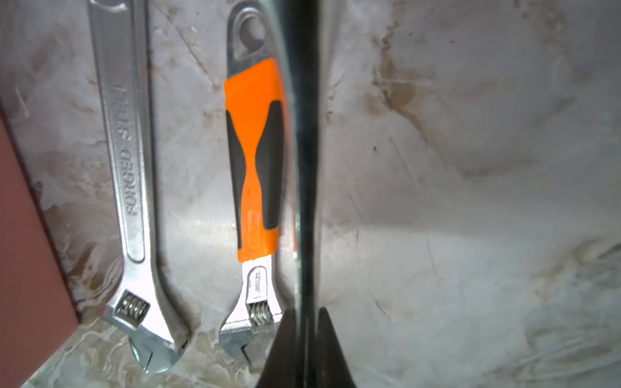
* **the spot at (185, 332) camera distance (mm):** 165
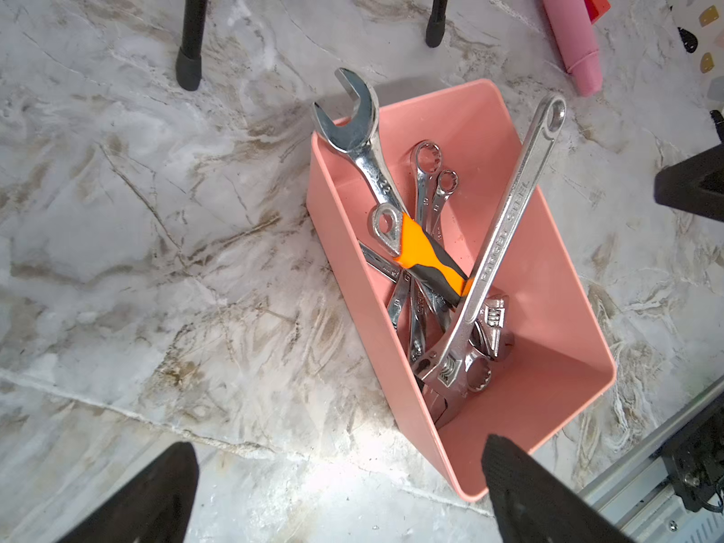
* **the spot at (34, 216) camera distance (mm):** 190
